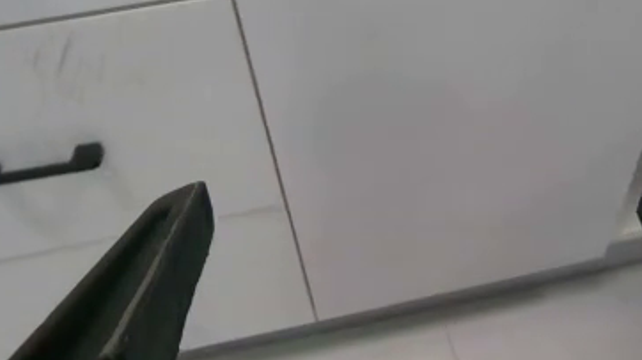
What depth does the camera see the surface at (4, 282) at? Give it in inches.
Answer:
Seen from the camera, the surface at (4, 282) lies at a depth of 22.8 inches.
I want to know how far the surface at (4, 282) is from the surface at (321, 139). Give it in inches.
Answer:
As the crow flies, the surface at (4, 282) to the surface at (321, 139) is 13.0 inches.
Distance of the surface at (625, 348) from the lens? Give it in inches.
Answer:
The camera sees the surface at (625, 348) at a depth of 28.9 inches.
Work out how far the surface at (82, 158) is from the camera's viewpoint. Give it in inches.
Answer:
The camera sees the surface at (82, 158) at a depth of 18.7 inches.
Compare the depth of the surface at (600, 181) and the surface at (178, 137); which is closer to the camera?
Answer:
Comparing the surface at (600, 181) and the surface at (178, 137), the smaller distance from the camera belongs to the surface at (178, 137).
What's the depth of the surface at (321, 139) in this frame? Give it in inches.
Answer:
The surface at (321, 139) is at a depth of 20.4 inches.
